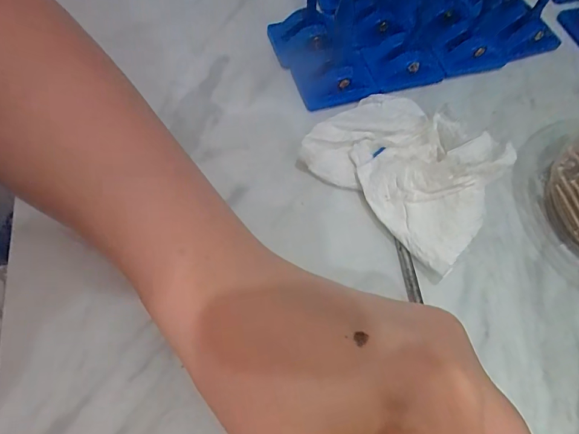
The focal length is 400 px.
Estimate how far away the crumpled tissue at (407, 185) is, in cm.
19.5
